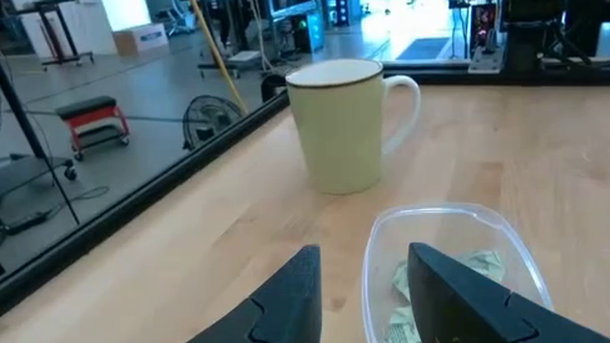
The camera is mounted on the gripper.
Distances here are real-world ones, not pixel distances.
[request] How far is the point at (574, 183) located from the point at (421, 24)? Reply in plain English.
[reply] The distance of the point at (574, 183) from the point at (421, 24) is about 5.11 m.
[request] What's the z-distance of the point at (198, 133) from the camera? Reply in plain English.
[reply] The distance from the camera to the point at (198, 133) is 1.87 m.
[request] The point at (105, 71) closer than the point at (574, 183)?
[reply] No.
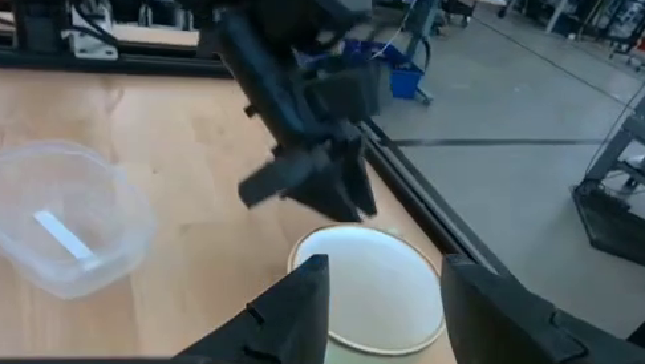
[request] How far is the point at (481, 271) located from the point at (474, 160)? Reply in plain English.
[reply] The distance of the point at (481, 271) from the point at (474, 160) is about 2.62 m.
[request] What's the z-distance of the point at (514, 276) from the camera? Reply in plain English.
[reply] The distance from the camera to the point at (514, 276) is 1.78 m.
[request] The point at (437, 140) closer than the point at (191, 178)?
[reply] No.
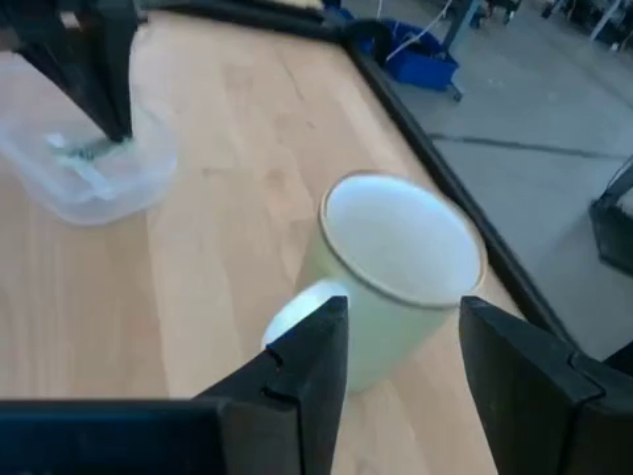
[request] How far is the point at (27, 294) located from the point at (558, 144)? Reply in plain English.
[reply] The distance of the point at (27, 294) from the point at (558, 144) is about 3.34 m.
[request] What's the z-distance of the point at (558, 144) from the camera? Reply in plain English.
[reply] The distance from the camera to the point at (558, 144) is 2.91 m.
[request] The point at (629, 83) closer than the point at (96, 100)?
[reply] No.
